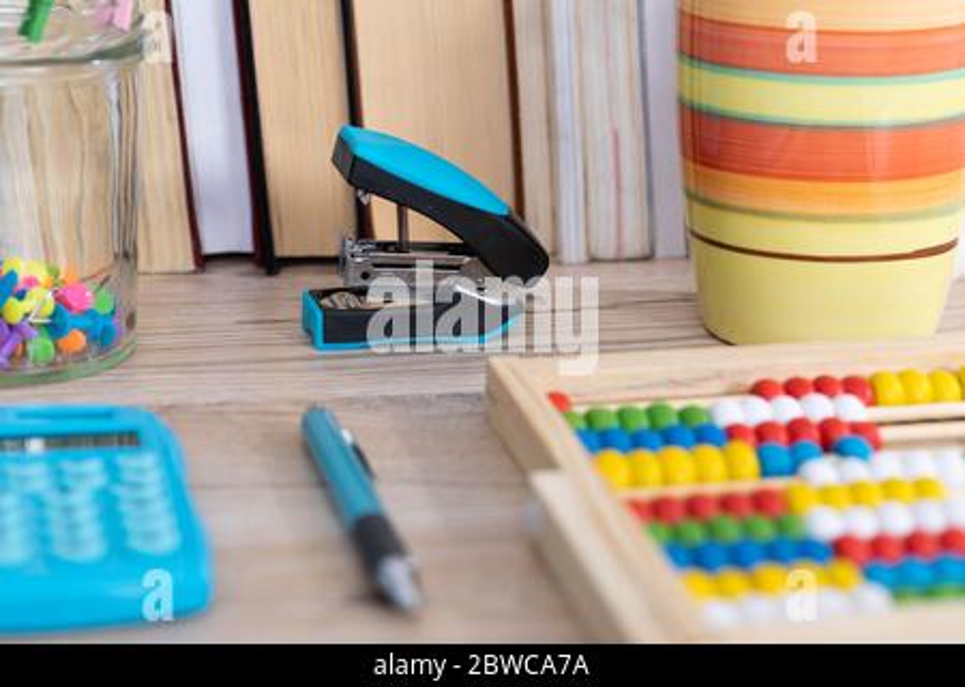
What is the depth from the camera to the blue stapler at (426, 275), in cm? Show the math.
Edge pixels: (342, 127), (495, 341)
True size across the view ~ 10.0 cm
Size in the image = sqrt((495 - 342)**2 + (341 - 127)**2) = 263 px
Focal length ~ 2680 px
Depth = focal length * true size / size in the image = 2680 * 10.0 / 263 = 101.9 cm
